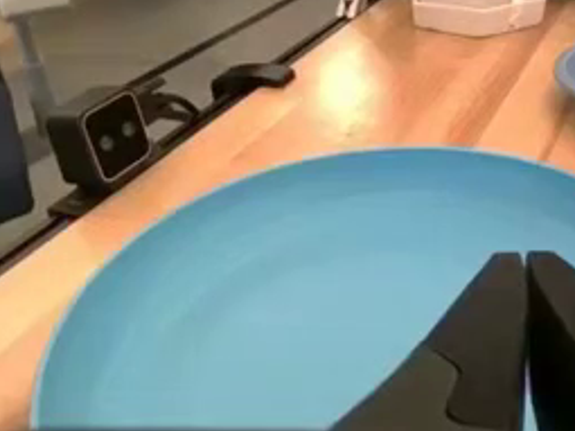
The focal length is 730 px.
Prompt: What's the range from the camera to the plate at x=357, y=287?
Response: Approximately 34.1 cm

Prompt: how far is the plate at x=357, y=287 from point x=278, y=109 in real life
Response: Approximately 21.7 cm

Prompt: For this image, determine the depth of point x=540, y=208.
Response: Approximately 35.2 cm

Prompt: Distance from point x=138, y=407 to point x=540, y=208?
Response: Approximately 20.2 cm

Prompt: What's the camera depth reading for point x=278, y=109?
Response: Approximately 52.5 cm

Prompt: Which one's further back, point x=210, y=168 or point x=156, y=224?
Response: Point x=210, y=168

